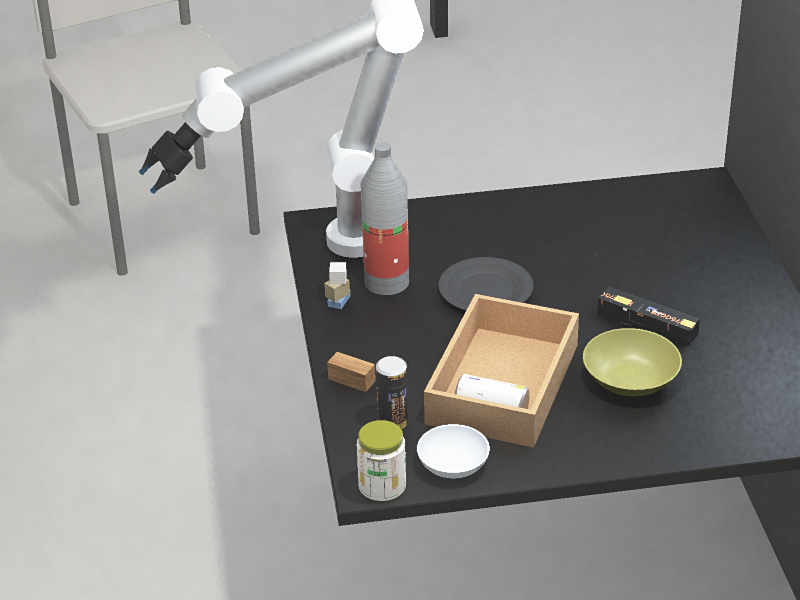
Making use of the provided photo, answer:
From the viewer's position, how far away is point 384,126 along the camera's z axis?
16.692 feet

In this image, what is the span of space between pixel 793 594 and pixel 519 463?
0.915 meters

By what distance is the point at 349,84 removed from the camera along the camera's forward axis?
529.2cm

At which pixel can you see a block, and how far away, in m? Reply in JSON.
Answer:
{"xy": [351, 371], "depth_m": 3.106}

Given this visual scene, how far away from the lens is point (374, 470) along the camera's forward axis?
2.839 m

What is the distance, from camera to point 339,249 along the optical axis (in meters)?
3.447

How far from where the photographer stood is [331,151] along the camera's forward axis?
3.367 metres

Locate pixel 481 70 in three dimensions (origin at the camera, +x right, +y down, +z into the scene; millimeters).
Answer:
(253, -713, 5346)

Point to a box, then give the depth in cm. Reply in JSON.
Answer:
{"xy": [648, 316], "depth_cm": 321.9}

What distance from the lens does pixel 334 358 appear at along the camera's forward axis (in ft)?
10.279

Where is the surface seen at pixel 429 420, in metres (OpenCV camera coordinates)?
(0.052, 0.212, 3.033)

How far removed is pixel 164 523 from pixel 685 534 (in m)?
1.130

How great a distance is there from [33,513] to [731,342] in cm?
159.0

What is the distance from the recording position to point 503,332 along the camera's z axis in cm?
324.1

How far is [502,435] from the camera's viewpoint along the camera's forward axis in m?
2.995

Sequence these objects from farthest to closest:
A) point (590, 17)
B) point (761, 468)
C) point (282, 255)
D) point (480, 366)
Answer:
point (590, 17) > point (282, 255) > point (480, 366) > point (761, 468)

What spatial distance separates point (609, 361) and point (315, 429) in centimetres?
104.2

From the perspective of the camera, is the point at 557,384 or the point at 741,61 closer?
the point at 557,384

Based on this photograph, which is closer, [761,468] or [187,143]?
[761,468]
